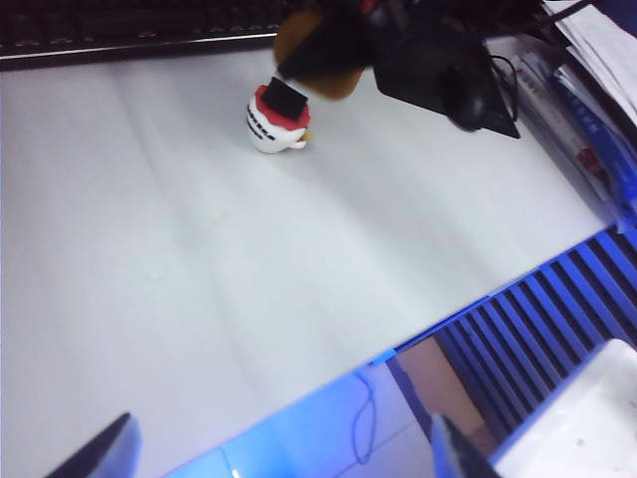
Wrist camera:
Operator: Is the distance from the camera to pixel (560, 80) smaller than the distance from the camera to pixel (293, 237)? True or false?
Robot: False.
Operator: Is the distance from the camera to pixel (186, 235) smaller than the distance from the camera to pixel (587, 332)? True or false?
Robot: True.
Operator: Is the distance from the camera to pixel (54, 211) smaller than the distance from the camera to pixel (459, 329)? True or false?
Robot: True.
